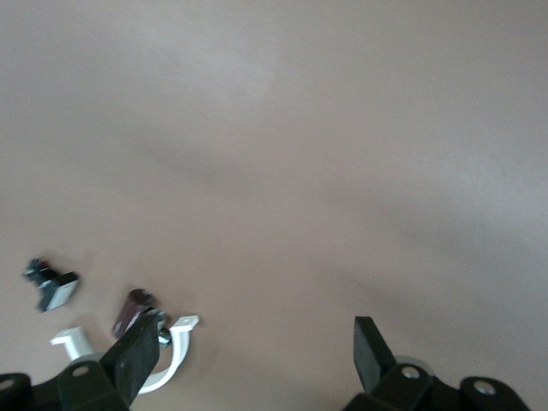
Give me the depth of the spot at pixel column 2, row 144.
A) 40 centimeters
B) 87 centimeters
A) 40 centimeters
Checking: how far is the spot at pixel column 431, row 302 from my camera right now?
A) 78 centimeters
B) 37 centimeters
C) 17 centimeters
B) 37 centimeters
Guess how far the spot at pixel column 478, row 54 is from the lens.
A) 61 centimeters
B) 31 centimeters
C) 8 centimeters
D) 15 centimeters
B) 31 centimeters
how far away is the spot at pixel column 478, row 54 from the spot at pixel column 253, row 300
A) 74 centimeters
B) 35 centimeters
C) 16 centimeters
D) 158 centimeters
B) 35 centimeters
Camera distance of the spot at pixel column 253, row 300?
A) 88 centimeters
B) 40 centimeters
B) 40 centimeters
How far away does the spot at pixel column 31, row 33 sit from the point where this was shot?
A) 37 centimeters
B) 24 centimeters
A) 37 centimeters
